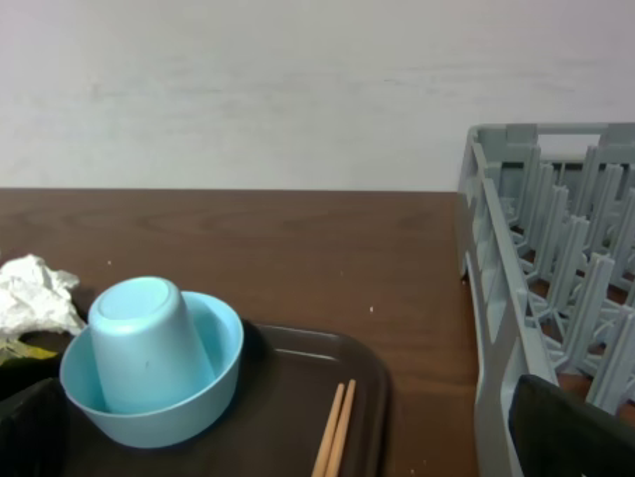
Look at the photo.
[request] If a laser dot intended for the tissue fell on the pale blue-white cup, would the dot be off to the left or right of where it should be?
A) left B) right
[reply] B
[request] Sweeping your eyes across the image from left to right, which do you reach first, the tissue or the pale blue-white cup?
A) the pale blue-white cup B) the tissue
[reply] B
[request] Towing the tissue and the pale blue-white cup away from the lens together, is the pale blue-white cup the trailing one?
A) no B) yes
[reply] B
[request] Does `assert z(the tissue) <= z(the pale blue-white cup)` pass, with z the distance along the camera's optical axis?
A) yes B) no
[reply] B
